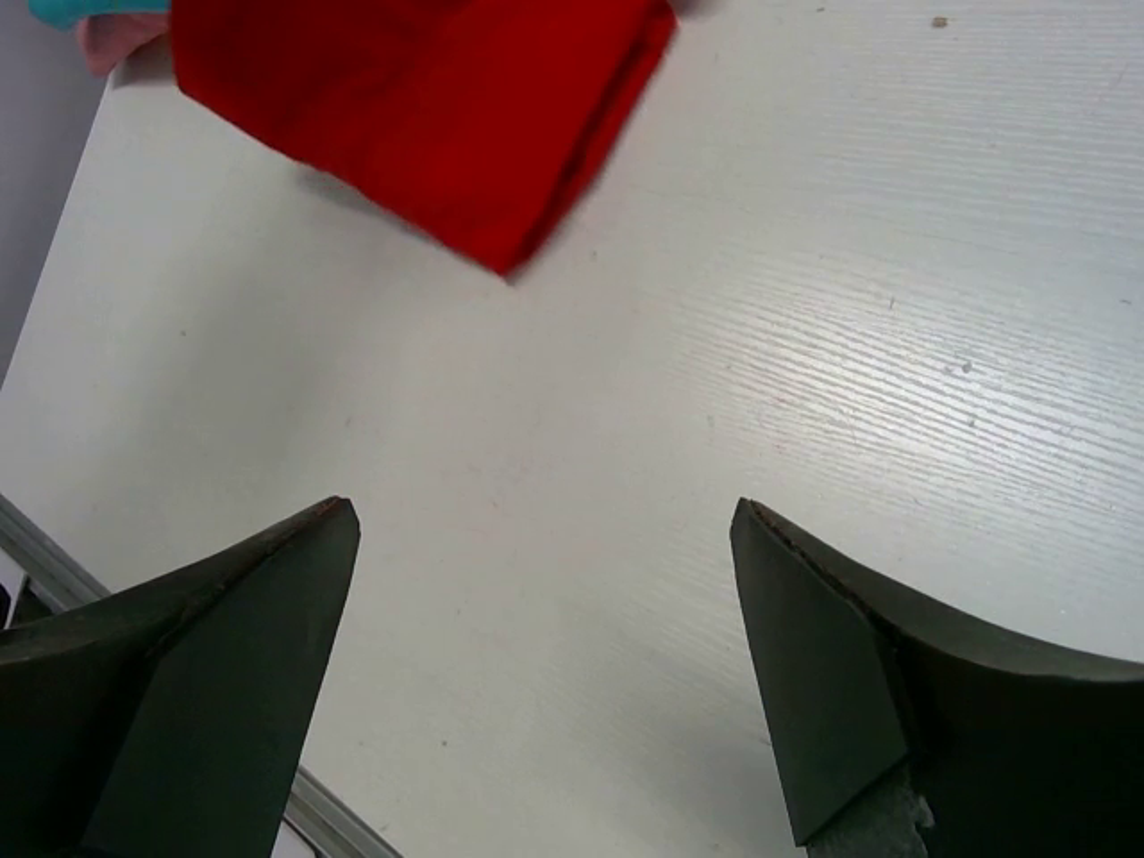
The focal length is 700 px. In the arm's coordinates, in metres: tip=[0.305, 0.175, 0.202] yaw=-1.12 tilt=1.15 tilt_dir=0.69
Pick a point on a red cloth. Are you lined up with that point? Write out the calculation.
Red cloth: pixel (471, 115)
Where the gripper would land if it went straight down: (758, 551)
Offset right in the picture ≈ -0.144 m
Offset up in the picture ≈ 0.245 m
Picture right, in the arm's axes = (cos(yaw), sin(yaw)) = (cos(-1.12), sin(-1.12)) = (0.436, -0.900)
Picture up, in the arm's axes = (-sin(yaw), cos(yaw)) = (0.900, 0.436)
Move = offset right × picture right + offset up × picture up = -0.144 × (0.436, -0.900) + 0.245 × (0.900, 0.436) = (0.158, 0.236) m
Goal = tip + move = (0.305, 0.175) + (0.158, 0.236) = (0.463, 0.411) m
Length of the move = √(0.158² + 0.236²) = 0.284 m
Lined up (within 0.02 m)? 0.284 ≥ 0.02, so no
